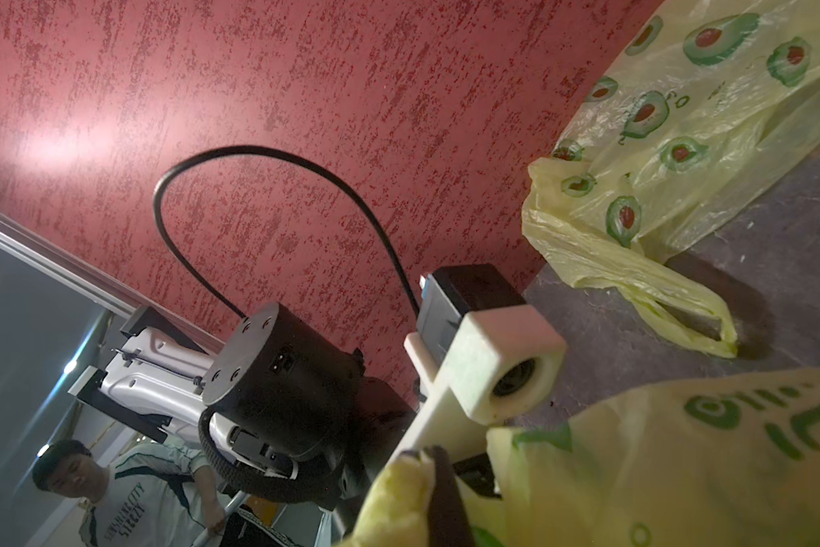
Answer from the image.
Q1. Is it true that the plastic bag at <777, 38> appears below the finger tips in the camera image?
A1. No.

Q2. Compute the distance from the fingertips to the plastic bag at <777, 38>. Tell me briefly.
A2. 45 cm, roughly.

